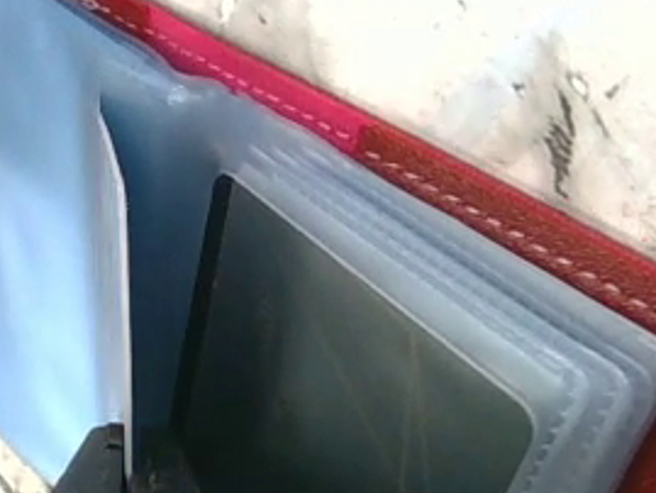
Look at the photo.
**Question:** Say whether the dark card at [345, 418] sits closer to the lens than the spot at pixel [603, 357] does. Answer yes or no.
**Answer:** No

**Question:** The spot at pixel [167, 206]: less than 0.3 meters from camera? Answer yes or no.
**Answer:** Yes

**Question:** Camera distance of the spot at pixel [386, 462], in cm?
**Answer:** 11.3 centimeters

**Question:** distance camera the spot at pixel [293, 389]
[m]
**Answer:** 0.124 meters

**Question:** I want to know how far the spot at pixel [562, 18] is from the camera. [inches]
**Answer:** 4.0 inches

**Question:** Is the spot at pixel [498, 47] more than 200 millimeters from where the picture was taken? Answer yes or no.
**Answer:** No

